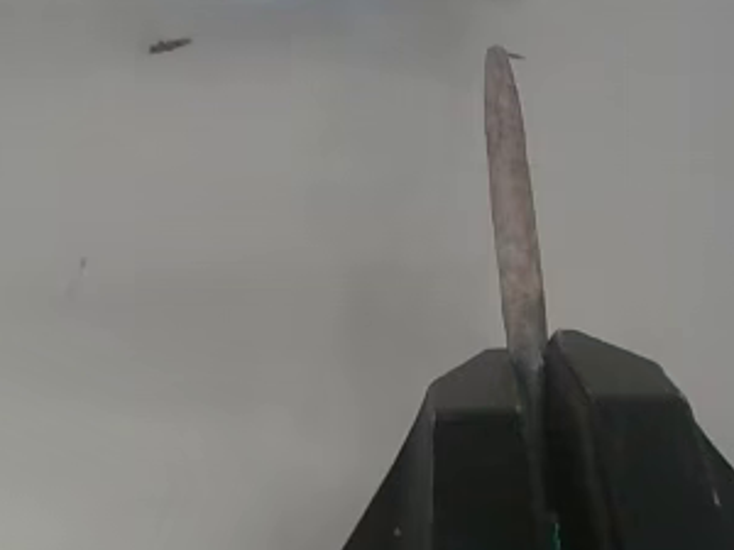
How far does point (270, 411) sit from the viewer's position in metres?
0.137

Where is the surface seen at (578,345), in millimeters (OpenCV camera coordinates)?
(20, 7, 91)

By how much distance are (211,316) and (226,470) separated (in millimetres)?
24

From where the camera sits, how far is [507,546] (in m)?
0.064

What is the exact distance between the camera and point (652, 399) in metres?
0.076

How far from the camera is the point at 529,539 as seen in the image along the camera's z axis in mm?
64

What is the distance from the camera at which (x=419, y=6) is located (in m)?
0.180

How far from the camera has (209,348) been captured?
14.2 centimetres

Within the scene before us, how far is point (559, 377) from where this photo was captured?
0.283 feet

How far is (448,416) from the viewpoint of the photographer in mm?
77

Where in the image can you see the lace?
[512,216]

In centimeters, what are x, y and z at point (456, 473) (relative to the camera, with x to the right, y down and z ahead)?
(0.7, 1.4, 7.0)
